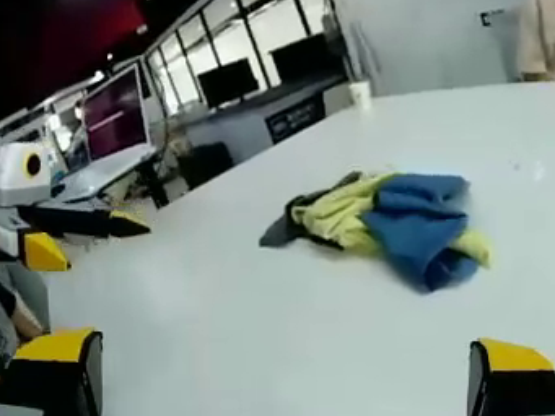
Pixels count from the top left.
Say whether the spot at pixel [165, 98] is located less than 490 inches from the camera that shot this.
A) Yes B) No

A) Yes

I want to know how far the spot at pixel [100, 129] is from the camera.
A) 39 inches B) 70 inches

A) 39 inches

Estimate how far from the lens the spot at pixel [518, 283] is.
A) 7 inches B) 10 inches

B) 10 inches

